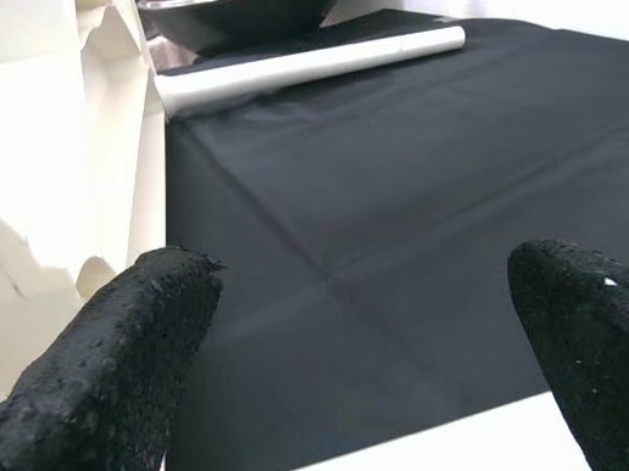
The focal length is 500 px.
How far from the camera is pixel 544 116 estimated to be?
1.497 feet

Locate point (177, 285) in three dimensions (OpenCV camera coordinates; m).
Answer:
(-0.023, 0.008, 0.083)

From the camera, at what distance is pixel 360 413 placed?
0.228 metres

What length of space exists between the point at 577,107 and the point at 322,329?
34.9cm

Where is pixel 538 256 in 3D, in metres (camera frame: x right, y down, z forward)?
(0.041, 0.004, 0.091)

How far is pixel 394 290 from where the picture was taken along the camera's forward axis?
293mm

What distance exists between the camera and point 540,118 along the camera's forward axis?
45.3 cm

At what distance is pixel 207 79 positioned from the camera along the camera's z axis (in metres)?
0.586

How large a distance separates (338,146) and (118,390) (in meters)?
0.425

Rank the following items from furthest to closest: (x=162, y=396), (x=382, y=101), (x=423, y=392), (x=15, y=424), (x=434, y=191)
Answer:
1. (x=382, y=101)
2. (x=434, y=191)
3. (x=423, y=392)
4. (x=162, y=396)
5. (x=15, y=424)

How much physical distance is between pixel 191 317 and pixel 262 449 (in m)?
0.155

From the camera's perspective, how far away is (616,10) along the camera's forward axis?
584 millimetres

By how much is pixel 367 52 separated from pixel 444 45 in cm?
10.7

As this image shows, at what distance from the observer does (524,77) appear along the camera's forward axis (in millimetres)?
540

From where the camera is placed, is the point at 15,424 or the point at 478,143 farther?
the point at 478,143

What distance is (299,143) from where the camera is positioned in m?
0.494

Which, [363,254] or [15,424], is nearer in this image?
[15,424]

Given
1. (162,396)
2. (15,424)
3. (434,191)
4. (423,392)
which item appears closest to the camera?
(15,424)

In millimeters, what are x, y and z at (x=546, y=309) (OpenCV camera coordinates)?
(41, 13, 88)

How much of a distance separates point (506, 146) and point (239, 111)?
1.037 feet

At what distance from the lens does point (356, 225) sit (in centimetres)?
35.8

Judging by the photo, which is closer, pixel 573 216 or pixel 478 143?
pixel 573 216

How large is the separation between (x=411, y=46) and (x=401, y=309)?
0.450m
